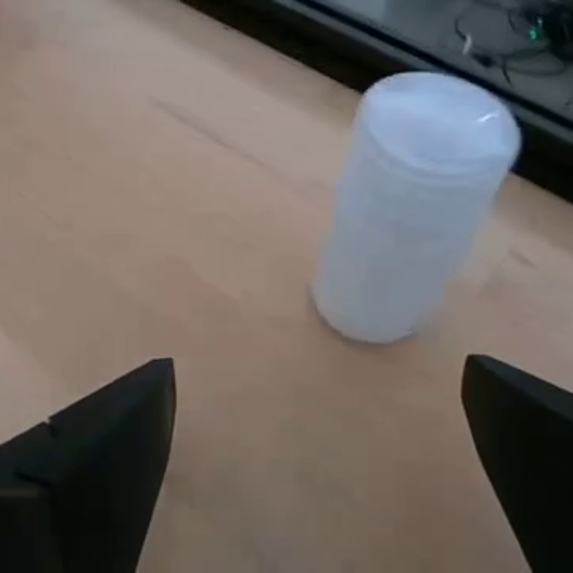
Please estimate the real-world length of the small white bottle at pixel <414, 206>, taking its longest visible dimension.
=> 6.5 centimeters
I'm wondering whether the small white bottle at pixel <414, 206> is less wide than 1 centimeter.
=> no
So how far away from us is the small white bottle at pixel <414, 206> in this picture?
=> 10.0 centimeters
